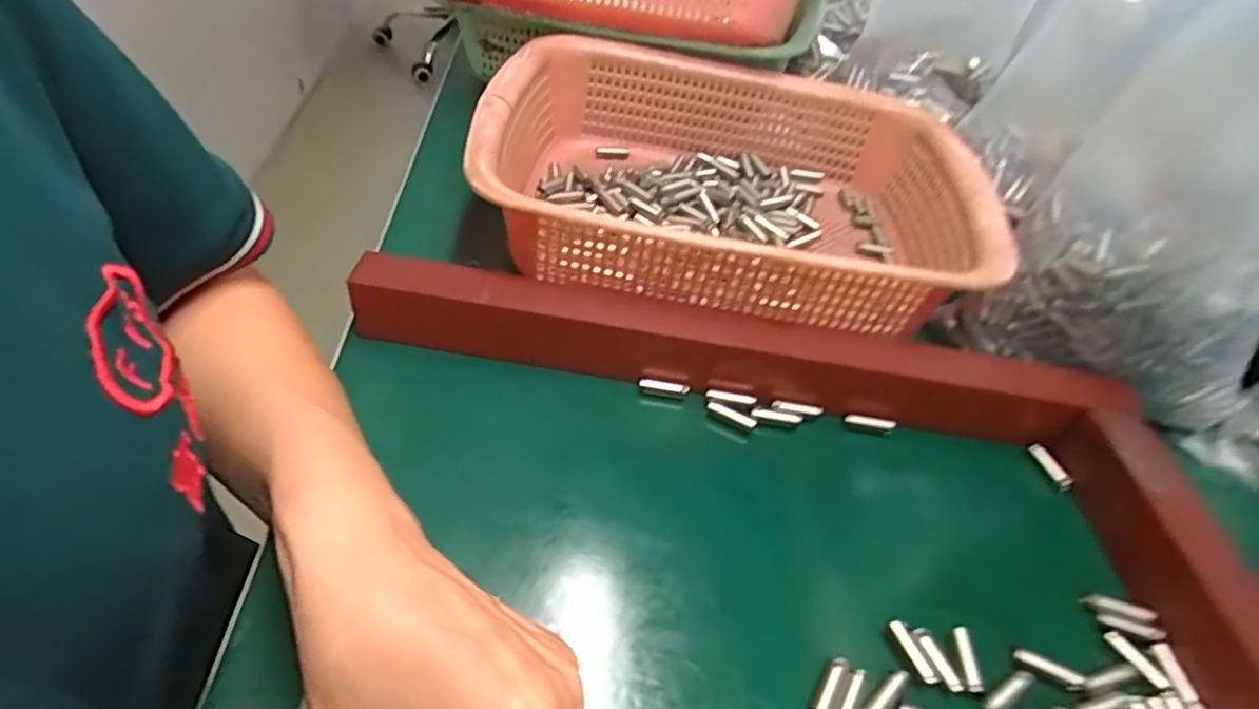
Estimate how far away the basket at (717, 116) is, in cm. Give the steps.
Endpoints: (465, 147), (1014, 238)
True size ~ 34.7 cm
Apparent size = sqrt((1014 - 465)**2 + (238 - 147)**2) = 556 px
Focal length ~ 670 px
Distance = focal length * true size / apparent size = 670 * 34.7 / 556 = 41.8 cm
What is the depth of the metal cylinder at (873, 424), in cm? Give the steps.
Endpoints: (842, 418), (895, 428)
True size ~ 2.8 cm
Apparent size = sqrt((895 - 842)**2 + (428 - 418)**2) = 54 px
Distance = focal length * true size / apparent size = 670 * 2.8 / 54 = 34.7 cm
